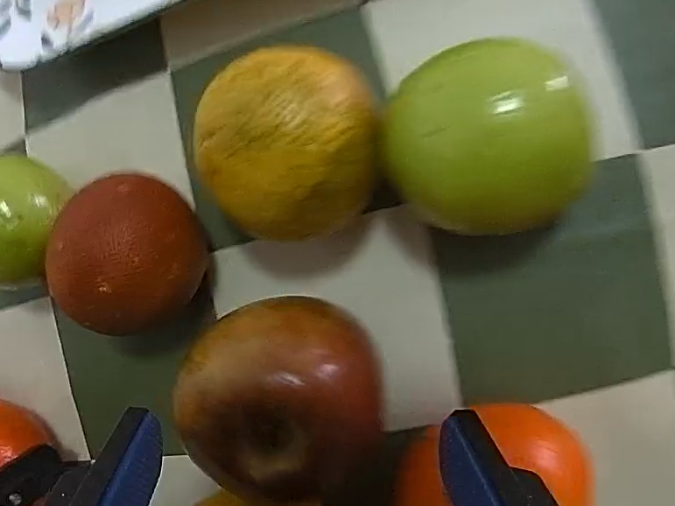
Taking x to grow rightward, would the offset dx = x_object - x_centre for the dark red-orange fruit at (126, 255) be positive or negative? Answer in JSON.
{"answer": "negative"}
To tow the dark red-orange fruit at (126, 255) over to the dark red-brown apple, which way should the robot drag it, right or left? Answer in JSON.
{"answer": "right"}
